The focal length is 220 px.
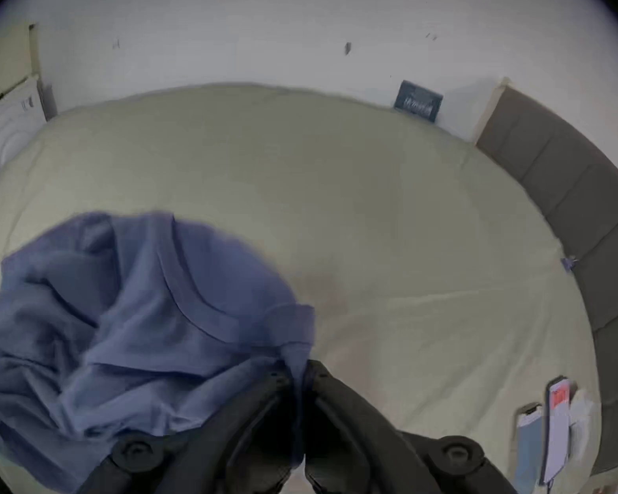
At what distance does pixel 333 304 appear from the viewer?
199 millimetres

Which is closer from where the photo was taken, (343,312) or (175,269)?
(175,269)

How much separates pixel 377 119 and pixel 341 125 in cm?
18.9

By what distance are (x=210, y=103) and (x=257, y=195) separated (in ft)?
1.587

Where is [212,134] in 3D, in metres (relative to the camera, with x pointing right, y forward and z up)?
(-0.184, 0.376, 0.221)

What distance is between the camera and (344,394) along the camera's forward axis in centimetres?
7.0

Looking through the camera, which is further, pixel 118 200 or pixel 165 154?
pixel 165 154

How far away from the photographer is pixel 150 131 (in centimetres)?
38.0

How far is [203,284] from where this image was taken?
0.568 ft

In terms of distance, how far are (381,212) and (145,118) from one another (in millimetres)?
647

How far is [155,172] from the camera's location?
28.3 centimetres

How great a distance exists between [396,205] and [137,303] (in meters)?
0.330

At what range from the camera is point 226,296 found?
0.171 meters

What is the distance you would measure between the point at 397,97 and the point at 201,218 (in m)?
0.841

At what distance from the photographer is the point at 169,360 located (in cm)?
13.4

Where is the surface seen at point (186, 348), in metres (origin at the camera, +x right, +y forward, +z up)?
(-0.094, 0.142, -0.076)

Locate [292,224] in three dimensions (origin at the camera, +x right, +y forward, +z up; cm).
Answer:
(-1.9, 25.1, 2.5)

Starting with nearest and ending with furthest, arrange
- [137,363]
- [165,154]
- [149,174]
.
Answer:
[137,363]
[149,174]
[165,154]

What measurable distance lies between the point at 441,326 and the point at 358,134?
437 mm

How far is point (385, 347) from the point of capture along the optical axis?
0.590 ft

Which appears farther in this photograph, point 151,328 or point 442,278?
point 442,278

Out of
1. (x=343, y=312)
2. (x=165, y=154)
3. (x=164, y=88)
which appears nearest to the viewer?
(x=343, y=312)

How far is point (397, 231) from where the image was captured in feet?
0.893
